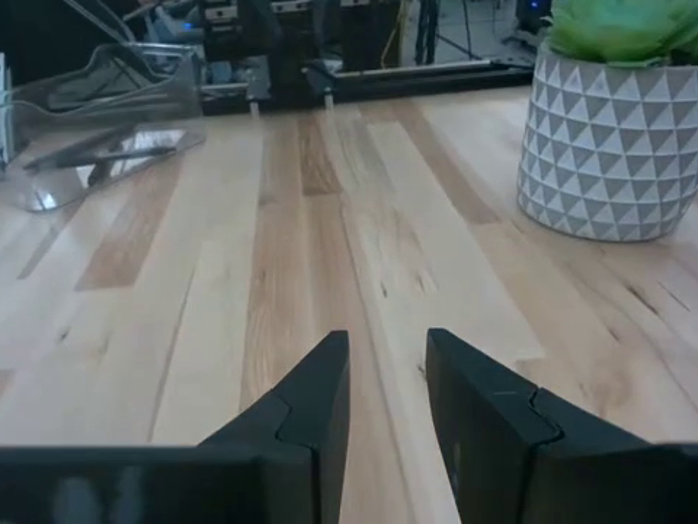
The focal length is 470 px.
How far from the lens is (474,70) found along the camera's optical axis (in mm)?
738

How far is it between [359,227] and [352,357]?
150 mm

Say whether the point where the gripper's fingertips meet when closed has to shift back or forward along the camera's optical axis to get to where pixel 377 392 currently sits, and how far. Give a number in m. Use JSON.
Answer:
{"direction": "forward", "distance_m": 0.149}

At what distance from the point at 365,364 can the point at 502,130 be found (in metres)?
0.41

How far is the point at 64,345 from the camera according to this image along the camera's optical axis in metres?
0.30

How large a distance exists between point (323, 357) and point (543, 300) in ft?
0.85

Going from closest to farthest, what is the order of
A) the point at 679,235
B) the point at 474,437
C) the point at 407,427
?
the point at 474,437, the point at 407,427, the point at 679,235

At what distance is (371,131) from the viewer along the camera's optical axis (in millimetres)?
596

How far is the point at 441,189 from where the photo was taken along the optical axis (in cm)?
45.2

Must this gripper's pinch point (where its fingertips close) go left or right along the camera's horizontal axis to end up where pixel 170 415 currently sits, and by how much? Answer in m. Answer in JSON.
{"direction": "left", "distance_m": 0.105}

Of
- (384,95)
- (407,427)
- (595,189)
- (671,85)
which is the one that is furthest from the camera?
(384,95)

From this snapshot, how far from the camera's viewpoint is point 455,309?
31.0 centimetres

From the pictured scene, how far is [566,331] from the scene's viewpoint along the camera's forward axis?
0.946ft

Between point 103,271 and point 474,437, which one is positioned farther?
point 103,271

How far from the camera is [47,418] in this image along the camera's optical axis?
25.3cm

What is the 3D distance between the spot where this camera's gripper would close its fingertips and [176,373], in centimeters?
20.6

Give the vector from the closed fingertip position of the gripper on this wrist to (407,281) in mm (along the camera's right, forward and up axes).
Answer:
(33, 229, 5)

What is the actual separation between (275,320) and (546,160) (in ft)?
0.77

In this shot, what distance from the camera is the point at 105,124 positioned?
48.8cm

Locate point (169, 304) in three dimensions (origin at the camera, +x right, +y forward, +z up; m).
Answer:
(-0.126, 0.330, -0.030)

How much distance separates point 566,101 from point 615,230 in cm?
10.3

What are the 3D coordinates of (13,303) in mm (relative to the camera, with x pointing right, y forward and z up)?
(-245, 340, -30)

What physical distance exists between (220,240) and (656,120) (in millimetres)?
328

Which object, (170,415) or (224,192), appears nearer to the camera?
(170,415)

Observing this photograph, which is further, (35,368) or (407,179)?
(407,179)

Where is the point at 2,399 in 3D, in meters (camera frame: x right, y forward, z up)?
(-0.199, 0.266, -0.079)

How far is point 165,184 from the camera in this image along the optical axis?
50.1 centimetres
